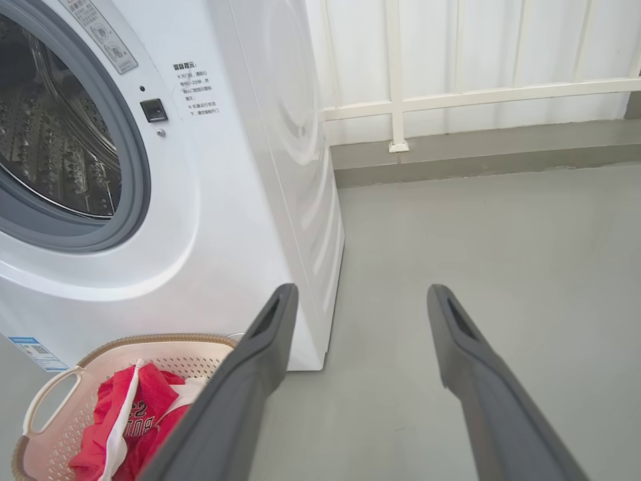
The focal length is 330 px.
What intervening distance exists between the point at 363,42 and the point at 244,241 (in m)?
1.060

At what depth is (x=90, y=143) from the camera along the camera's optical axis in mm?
803

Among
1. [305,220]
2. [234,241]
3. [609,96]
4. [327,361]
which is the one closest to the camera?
[234,241]

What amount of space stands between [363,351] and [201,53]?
0.536 meters

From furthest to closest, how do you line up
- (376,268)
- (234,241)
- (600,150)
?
(600,150) → (376,268) → (234,241)

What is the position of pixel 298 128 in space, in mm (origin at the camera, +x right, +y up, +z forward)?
(-36, 177, 544)

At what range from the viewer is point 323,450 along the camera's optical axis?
0.492 m

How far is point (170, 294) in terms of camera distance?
0.508m

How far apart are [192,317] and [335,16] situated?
111.8cm

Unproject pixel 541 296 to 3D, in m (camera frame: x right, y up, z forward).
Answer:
(0.473, -0.120, 0.654)

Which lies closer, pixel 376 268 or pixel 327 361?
pixel 327 361

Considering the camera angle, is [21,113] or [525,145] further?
[525,145]

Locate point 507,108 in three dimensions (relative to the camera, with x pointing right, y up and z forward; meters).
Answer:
(0.744, 0.530, 1.288)

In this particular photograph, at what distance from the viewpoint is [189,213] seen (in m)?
0.432

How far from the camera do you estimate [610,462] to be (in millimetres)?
388

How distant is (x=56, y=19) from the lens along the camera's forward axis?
338 mm

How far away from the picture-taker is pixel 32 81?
71.6cm

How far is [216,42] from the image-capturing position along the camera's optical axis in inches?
12.33

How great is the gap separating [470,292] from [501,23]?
0.980 metres

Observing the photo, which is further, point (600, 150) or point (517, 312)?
point (600, 150)

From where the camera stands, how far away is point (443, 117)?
1.344 metres

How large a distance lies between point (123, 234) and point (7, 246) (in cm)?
21.3

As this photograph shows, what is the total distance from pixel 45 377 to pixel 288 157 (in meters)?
0.748
